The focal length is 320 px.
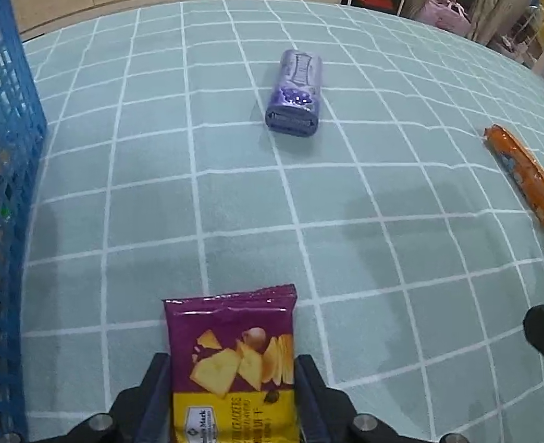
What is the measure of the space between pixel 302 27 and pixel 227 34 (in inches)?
2.88

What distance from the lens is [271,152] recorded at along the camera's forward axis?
0.17 meters

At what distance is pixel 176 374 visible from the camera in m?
0.10

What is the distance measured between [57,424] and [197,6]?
1.179ft

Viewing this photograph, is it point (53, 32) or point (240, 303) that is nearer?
point (240, 303)

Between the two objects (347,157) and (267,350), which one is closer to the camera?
(267,350)

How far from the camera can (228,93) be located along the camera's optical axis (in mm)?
193

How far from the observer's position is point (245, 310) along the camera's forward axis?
11.3cm

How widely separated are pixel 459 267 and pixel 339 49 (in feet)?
0.67

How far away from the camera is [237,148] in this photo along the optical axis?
0.17 m

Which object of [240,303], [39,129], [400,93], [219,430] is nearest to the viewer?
[219,430]

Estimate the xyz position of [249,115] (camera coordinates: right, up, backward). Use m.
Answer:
(-0.012, 0.063, -0.183)

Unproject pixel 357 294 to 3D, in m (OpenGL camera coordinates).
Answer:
(0.037, -0.030, -0.132)

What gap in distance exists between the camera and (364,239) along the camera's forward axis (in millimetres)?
147

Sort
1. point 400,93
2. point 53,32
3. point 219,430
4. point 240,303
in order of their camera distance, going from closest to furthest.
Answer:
point 219,430 → point 240,303 → point 400,93 → point 53,32

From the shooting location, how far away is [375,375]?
0.12 metres

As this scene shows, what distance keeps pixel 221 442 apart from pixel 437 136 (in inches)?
8.78

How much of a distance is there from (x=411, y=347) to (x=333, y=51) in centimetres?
23.2

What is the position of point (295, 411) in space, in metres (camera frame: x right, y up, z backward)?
(0.010, -0.064, -0.096)

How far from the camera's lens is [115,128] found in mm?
168

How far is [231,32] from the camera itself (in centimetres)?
24.3

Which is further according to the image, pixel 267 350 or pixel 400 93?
pixel 400 93

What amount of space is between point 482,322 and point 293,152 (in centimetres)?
13.3
